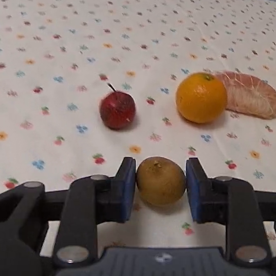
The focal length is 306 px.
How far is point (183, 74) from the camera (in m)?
0.283
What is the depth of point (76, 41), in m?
0.292
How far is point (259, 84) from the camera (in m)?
0.261
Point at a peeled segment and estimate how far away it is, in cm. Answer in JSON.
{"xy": [252, 96], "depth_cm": 25.3}
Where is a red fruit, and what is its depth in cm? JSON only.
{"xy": [117, 110], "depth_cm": 20.1}
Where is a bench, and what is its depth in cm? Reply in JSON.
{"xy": [10, 65], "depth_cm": 23.7}
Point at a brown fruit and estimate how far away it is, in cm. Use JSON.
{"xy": [160, 186], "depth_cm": 13.9}
